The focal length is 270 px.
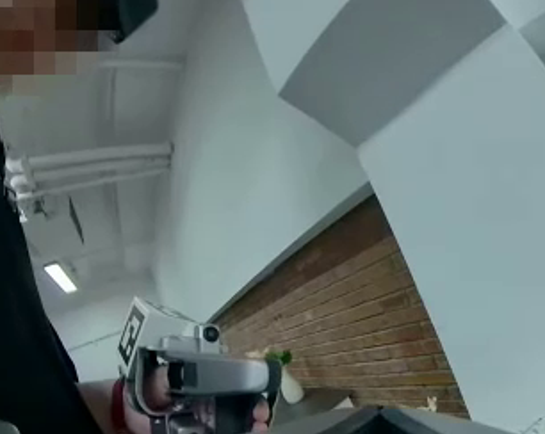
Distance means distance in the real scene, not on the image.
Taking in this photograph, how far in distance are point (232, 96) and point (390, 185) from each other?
103.1 cm

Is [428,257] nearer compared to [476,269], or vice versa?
[476,269]

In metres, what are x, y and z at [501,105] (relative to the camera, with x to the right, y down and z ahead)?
(0.348, -0.208, 0.325)

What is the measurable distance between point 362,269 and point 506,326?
0.585 metres

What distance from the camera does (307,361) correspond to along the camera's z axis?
4.341 ft

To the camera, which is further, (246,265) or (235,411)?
(246,265)

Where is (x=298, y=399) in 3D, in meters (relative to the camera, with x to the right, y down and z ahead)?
(0.072, 0.927, 1.199)

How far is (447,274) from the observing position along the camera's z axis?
1.410 ft

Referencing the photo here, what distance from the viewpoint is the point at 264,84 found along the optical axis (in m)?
1.070

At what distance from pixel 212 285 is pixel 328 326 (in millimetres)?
1065

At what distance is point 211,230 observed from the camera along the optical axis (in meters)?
1.767

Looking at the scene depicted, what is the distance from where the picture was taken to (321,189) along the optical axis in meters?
0.834

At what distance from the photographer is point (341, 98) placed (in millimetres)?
548

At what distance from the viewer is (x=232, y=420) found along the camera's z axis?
192 millimetres

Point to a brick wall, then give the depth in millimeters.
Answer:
(351, 317), 977 millimeters

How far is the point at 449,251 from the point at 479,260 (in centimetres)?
6.4

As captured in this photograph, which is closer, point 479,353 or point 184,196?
point 479,353

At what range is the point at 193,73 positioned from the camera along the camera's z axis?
73.23 inches
